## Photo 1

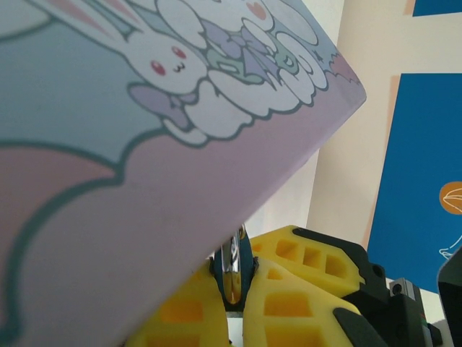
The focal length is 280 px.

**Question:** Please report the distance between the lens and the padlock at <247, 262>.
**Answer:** 8.6 cm

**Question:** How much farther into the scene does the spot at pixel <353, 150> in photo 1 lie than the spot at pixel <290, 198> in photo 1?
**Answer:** 12.3 cm

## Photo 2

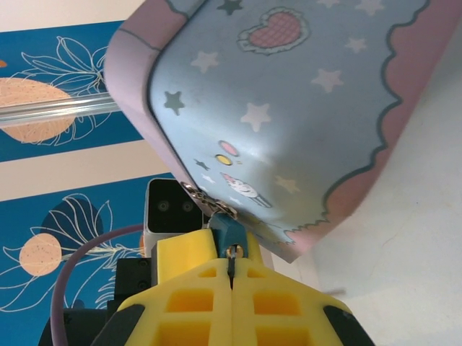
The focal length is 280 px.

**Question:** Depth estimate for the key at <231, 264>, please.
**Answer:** 8.5 cm

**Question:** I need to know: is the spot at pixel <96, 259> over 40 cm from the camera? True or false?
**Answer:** True

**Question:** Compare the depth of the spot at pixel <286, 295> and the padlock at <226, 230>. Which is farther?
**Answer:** The padlock at <226, 230>

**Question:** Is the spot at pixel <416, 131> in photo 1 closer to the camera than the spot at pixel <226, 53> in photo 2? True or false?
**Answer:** False

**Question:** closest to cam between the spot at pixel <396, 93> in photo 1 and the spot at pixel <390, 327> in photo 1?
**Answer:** The spot at pixel <390, 327> in photo 1

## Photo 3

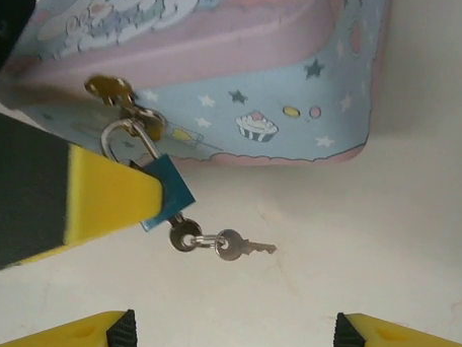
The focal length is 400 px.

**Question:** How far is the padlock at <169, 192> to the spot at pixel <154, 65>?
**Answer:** 5.2 cm

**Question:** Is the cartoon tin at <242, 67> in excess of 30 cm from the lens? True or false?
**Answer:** False

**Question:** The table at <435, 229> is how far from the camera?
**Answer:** 17.5 cm

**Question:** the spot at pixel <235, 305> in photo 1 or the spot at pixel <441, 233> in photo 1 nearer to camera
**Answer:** The spot at pixel <235, 305> in photo 1

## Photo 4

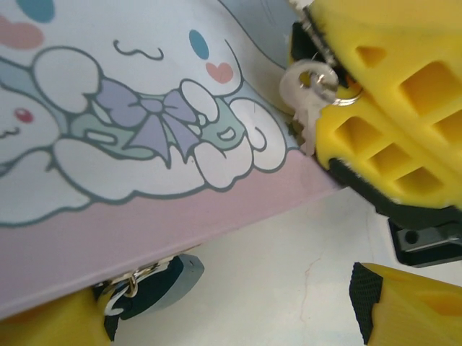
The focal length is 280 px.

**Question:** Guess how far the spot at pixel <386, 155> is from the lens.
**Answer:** 7.9 cm

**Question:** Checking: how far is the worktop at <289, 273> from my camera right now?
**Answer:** 17.9 cm

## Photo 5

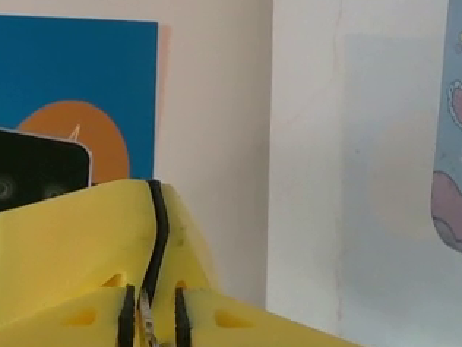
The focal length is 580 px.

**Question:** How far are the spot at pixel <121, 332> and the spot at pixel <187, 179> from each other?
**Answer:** 66.2 cm

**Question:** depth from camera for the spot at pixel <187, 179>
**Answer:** 74.1 cm

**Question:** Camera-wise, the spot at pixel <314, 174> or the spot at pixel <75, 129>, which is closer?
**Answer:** The spot at pixel <314, 174>

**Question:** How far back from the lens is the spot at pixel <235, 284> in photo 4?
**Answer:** 14.8 cm

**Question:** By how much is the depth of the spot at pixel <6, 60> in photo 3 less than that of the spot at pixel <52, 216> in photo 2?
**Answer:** 55.6 cm

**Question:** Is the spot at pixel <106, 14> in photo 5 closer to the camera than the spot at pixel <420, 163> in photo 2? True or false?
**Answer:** False

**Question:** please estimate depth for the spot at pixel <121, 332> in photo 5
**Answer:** 8.0 cm

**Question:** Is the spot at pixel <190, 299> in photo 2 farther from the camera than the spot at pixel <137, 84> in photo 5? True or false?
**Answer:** False

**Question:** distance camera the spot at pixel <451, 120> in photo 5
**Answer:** 21.3 cm

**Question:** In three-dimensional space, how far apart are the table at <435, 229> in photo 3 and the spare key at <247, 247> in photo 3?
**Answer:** 9.4 cm

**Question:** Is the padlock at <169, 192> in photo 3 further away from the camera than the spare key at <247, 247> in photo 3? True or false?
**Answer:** False

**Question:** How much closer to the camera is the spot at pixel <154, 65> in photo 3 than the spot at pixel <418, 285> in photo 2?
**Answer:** 5.9 cm

